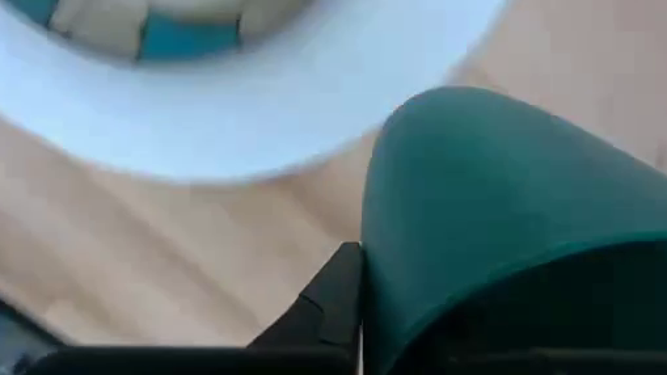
Along the viewing direction, how far away is the spot at pixel column 450, row 39 in cm? Answer in a sentence. The distance from the camera to the spot at pixel column 450, row 39 is 22.4 centimeters.
Along the viewing direction, how far away is the cup at column 516, row 243 in cm? Answer in a sentence. The distance from the camera to the cup at column 516, row 243 is 6.5 centimeters.
Along the viewing direction, how far away is the spot at pixel column 603, row 106 in cm? Answer in a sentence. The distance from the camera to the spot at pixel column 603, row 106 is 23.7 centimeters.
